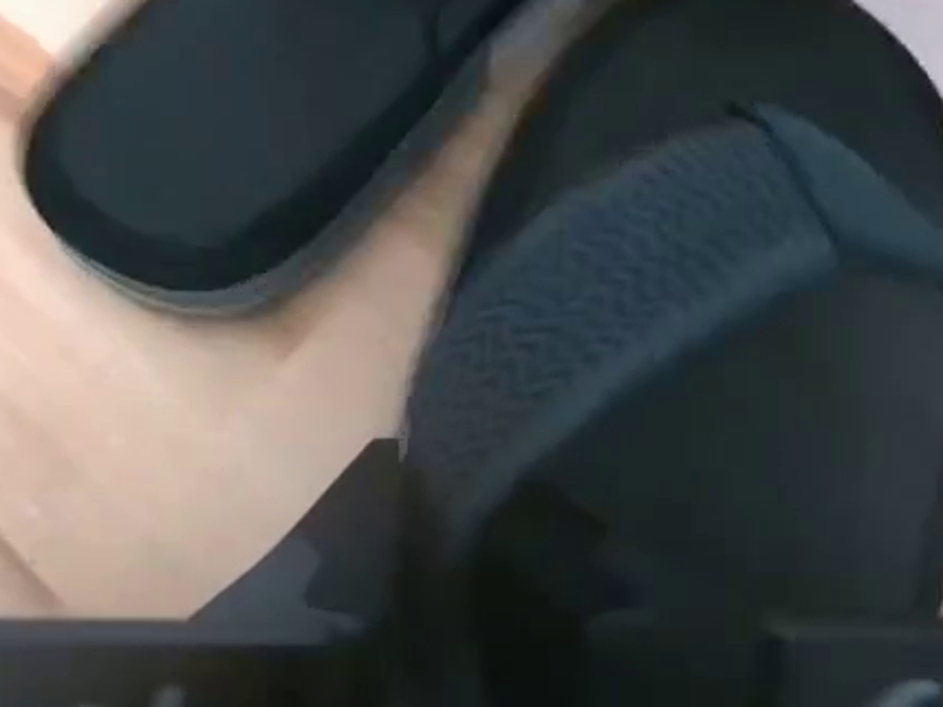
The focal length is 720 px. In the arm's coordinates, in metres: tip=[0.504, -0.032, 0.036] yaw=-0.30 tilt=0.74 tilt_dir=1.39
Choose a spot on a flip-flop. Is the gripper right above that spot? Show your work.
Flip-flop: at (232, 135)
Going straight down, the gripper lands at: (436, 460)
Error right in the image ≈ -0.044 m
Error up in the image ≈ 0.077 m
Image right, in the arm's axes = (cos(yaw), sin(yaw)) = (cos(-0.30), sin(-0.30)) = (0.955, -0.296)
Image up, in the arm's axes = (-sin(yaw), cos(yaw)) = (0.296, 0.955)
Move = error right * image right + error up * image up = -0.044 * (0.955, -0.296) + 0.077 * (0.296, 0.955) = (-0.019, 0.087) m
Target = tip + move = (0.504, -0.032) + (-0.019, 0.087) = (0.485, 0.055) m
Distance to move = sqrt((-0.019)^2 + 0.087^2) = 0.089 m
Lined up (within 0.02 m)? 0.089 >= 0.02, so no
